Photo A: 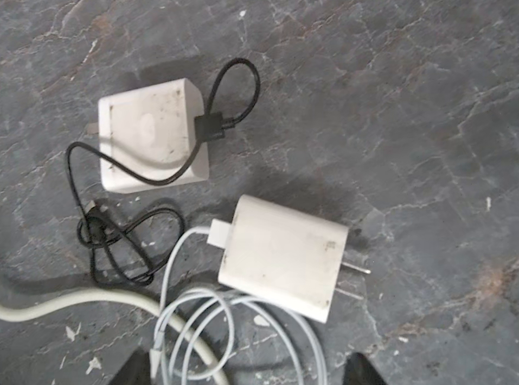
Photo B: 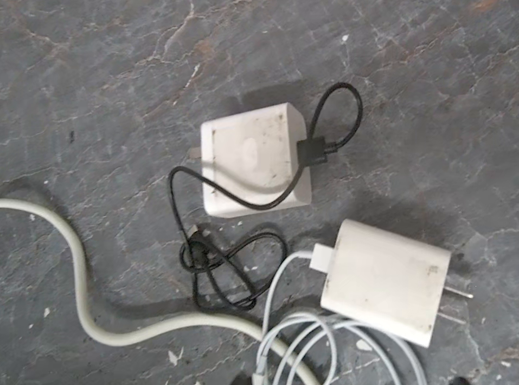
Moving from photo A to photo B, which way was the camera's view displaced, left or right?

Left

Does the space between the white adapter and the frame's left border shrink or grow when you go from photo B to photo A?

Shrink

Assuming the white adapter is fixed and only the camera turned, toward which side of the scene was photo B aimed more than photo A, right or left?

Left

